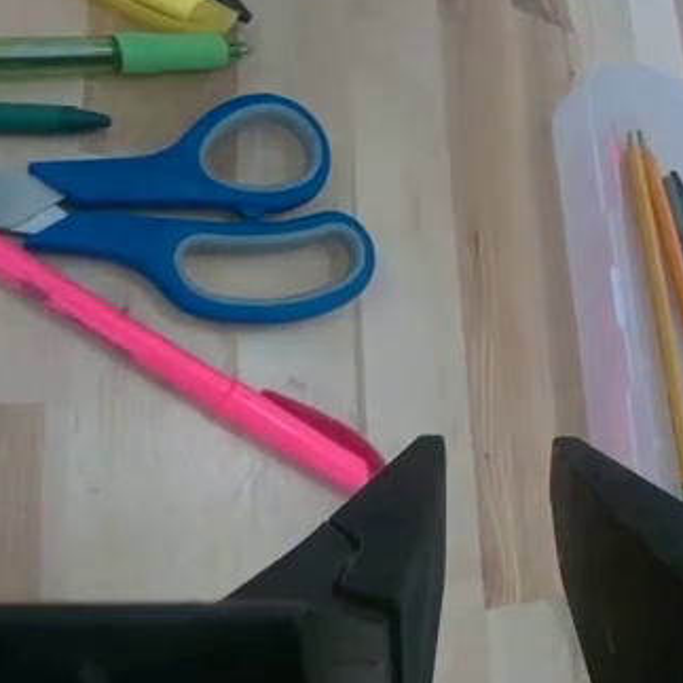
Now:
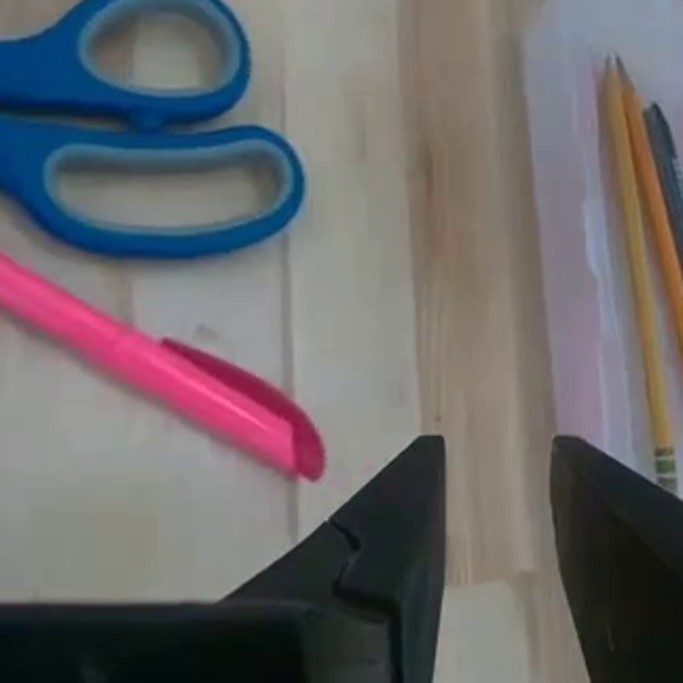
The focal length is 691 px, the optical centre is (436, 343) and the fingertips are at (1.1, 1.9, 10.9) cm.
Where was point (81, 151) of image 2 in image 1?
[202, 239]
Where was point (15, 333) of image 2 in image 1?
[151, 386]
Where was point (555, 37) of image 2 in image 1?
[582, 115]
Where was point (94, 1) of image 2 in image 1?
[209, 119]
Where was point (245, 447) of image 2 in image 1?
[325, 480]
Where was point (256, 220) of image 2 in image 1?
[338, 289]
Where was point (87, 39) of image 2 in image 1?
[205, 150]
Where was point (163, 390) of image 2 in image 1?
[262, 432]
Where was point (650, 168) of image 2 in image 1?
[670, 227]
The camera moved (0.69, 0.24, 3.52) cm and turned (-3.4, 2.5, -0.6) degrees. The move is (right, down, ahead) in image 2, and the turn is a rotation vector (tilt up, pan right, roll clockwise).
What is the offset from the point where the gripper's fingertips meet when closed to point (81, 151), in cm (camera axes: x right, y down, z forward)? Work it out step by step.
Same point in image 1: (202, 239)
Lens distortion: small
With the camera's turn undone = (202, 239) rotated by (3.4, -2.5, 0.6) degrees = (166, 192)
Disparity in x = 166 - 81 = 85 px
Pixels from centre = 166 - 436 = -270 px
Depth = (focal length * move right - pixels from centre * move ahead) / disparity = (691 * 0.69 - (-270) * 3.52) / 85 = (476.79 - (-950.4)) / 85 = 1427.19 / 85 = 16.8 cm
Right of the camera = (x - centre x) * depth / focal length = (81 - 436) * 16.8 / 691 = -8.6 cm
Down from the camera = (y - centre y) * depth / focal length = (151 - 343) * 16.8 / 691 = -4.7 cm
From the fingertips = (right, down, depth) - fingertips = (-8.6, -4.7, 16.8) - (1.1, 1.9, 10.9) = (-9.7, -6.6, 5.9) cm
Between the fingers? no
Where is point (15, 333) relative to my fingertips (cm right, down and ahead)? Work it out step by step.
Same point in image 1: (151, 386)
Lens distortion: small
With the camera's turn undone = (151, 386) rotated by (3.4, -2.5, 0.6) degrees = (115, 342)
Disparity in x = 115 - 15 = 100 px
Pixels from centre = 115 - 436 = -321 px
Depth = (focal length * move right - pixels from centre * move ahead) / disparity = (691 * 0.69 - (-321) * 3.52) / 100 = (476.79 - (-1129.92)) / 100 = 1606.71 / 100 = 16.1 cm
Right of the camera = (x - centre x) * depth / focal length = (15 - 436) * 16.1 / 691 = -9.8 cm
Down from the camera = (y - centre y) * depth / focal length = (333 - 343) * 16.1 / 691 = -0.2 cm
From the fingertips = (right, down, depth) - fingertips = (-9.8, -0.2, 16.1) - (1.1, 1.9, 10.9) = (-10.9, -2.1, 5.2) cm
Between the fingers? no
